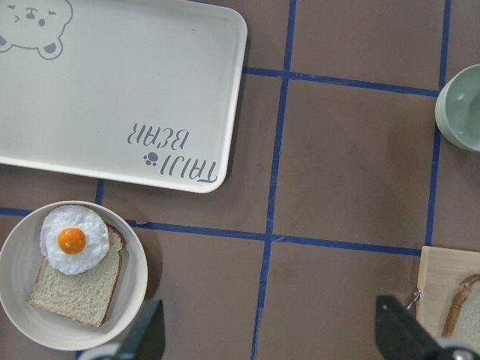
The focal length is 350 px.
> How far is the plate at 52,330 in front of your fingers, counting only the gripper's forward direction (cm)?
29.7 cm
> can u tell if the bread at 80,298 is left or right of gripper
left
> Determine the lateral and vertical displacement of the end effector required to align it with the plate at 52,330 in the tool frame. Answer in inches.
left: 10.6 in and down: 6.9 in
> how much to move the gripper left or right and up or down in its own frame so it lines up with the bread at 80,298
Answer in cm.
left: 23.0 cm and down: 12.9 cm
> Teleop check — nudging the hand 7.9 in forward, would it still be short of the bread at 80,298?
yes
